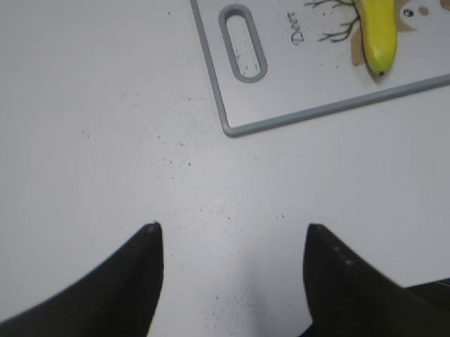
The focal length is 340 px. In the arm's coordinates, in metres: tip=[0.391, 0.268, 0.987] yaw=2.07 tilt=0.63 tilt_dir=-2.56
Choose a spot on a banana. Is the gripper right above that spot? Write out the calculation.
Banana: at (377, 13)
Where the gripper would land: (242, 248)
Error right in the picture ≈ 0.142 m
Error up in the picture ≈ 0.238 m
Picture right, in the arm's axes = (cos(yaw), sin(yaw)) = (cos(2.07), sin(2.07)) = (-0.479, 0.878)
Picture up, in the arm's axes = (-sin(yaw), cos(yaw)) = (-0.878, -0.479)
Move = error right × picture right + error up × picture up = 0.142 × (-0.479, 0.878) + 0.238 × (-0.878, -0.479) = (-0.277, 0.011) m
Target = tip + move = (0.391, 0.268) + (-0.277, 0.011) = (0.114, 0.279) m
Length of the move = √((-0.277)² + 0.011²) = 0.277 m
Lined up (within 0.02 m)? 0.277 ≥ 0.02, so no
